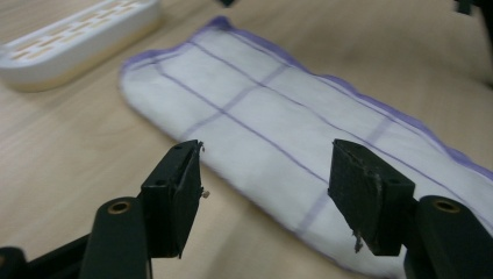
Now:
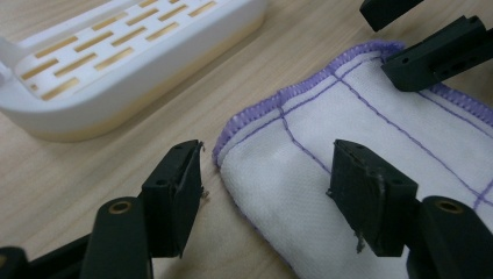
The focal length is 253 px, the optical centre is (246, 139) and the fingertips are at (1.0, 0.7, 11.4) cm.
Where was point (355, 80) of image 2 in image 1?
[206, 44]
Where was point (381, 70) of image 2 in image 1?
[221, 35]
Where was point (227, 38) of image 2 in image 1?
[134, 31]
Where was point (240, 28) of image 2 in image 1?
[141, 25]
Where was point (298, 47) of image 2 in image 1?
[181, 35]
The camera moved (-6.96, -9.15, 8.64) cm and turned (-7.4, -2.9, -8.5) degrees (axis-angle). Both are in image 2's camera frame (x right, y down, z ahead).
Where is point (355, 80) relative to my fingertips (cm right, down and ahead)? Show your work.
In image 1: (206, 44)
Lens distortion: small
With the camera's turn undone = (206, 44) rotated by (7.4, 2.9, 8.5) degrees = (235, 1)
Shift in x = 235 - 355 = -120 px
Pixels from centre = 235 - 246 = -11 px
Depth = (focal length · move right - pixels from centre · move ahead) / shift = (253 · (-6.96) - (-11) · 8.64) / (-120) = (-1760.88 - (-95.04)) / (-120) = -1665.84 / (-120) = 13.9 cm
Right of the camera = (x - centre x) · depth / focal length = (355 - 246) · 13.9 / 253 = 6.0 cm
Down from the camera = (y - centre y) · depth / focal length = (80 - 139) · 13.9 / 253 = -3.2 cm
Offset = (right, down, depth) - fingertips = (6.0, -3.2, 13.9) - (1.0, 0.7, 11.4) = (5.0, -3.9, 2.5) cm
Would closing now pinch that exact spot? no
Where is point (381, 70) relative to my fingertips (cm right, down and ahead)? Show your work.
In image 1: (221, 35)
Lens distortion: small
With the camera's turn undone = (221, 35) rotated by (7.4, 2.9, 8.5) degrees = (252, -7)
Shift in x = 252 - 381 = -129 px
Pixels from centre = 252 - 246 = 6 px
Depth = (focal length · move right - pixels from centre · move ahead) / shift = (253 · (-6.96) - 6 · 8.64) / (-129) = (-1760.88 - 51.84) / (-129) = -1812.72 / (-129) = 14.1 cm
Right of the camera ≈ 7.7 cm
Down from the camera ≈ -3.9 cm
Offset = (right, down, depth) - fingertips = (7.7, -3.9, 14.1) - (1.0, 0.7, 11.4) = (6.7, -4.6, 2.7) cm
Would closing now pinch that exact spot? no
